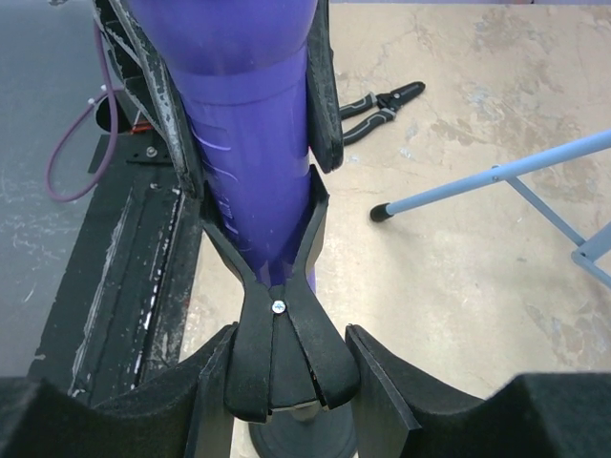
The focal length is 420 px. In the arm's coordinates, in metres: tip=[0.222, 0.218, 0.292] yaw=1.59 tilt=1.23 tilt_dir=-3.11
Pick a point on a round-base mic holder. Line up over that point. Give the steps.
Round-base mic holder: pixel (310, 433)
Where the gripper would land: (292, 336)
Error right in the picture ≈ 0.006 m
Error up in the picture ≈ -0.018 m
Picture right, in the arm's axes = (cos(yaw), sin(yaw)) = (cos(1.59), sin(1.59)) = (-0.019, 1.000)
Picture up, in the arm's axes = (-sin(yaw), cos(yaw)) = (-1.000, -0.019)
Move = error right × picture right + error up × picture up = 0.006 × (-0.019, 1.000) + (-0.018) × (-1.000, -0.019) = (0.018, 0.006) m
Goal = tip + move = (0.222, 0.218) + (0.018, 0.006) = (0.240, 0.224) m
Distance to move = √(0.018² + 0.006²) = 0.019 m
Lined up to begin with (within 0.02 m)? 0.019 < 0.02, so yes
